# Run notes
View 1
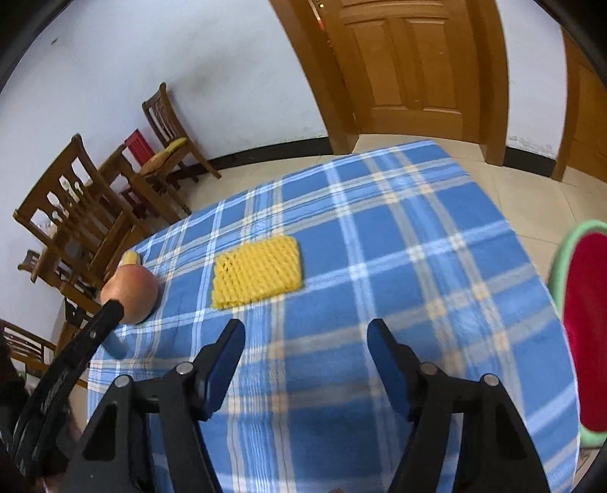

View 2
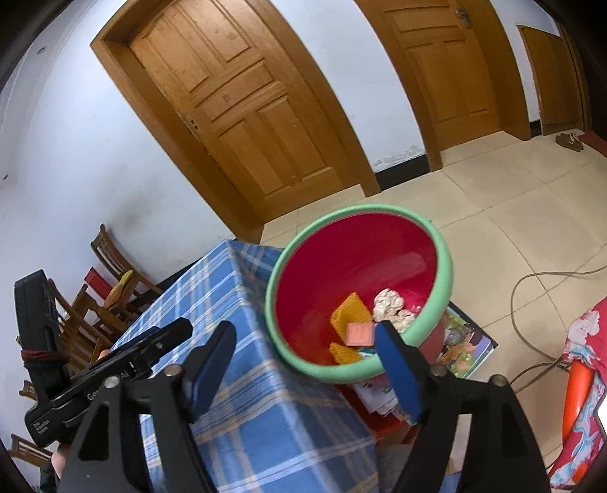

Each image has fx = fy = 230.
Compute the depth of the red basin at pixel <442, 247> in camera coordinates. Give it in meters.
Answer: 0.206 metres
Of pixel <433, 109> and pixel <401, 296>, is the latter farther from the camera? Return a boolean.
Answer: false
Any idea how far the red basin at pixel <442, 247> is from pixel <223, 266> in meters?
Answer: 0.358 metres
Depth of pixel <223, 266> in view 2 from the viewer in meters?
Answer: 0.416 metres
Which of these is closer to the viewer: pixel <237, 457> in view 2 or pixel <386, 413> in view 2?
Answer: pixel <237, 457> in view 2
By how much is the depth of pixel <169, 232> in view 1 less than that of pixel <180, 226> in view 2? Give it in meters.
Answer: 1.172 metres
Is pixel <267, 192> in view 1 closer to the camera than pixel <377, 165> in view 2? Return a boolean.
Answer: true
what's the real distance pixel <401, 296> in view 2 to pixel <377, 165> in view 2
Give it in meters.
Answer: 1.009 metres
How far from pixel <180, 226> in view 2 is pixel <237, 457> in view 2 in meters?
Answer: 1.629 metres
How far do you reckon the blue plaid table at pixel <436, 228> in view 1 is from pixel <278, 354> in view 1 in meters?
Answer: 0.157 metres
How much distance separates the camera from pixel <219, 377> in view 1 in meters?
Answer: 0.077 metres
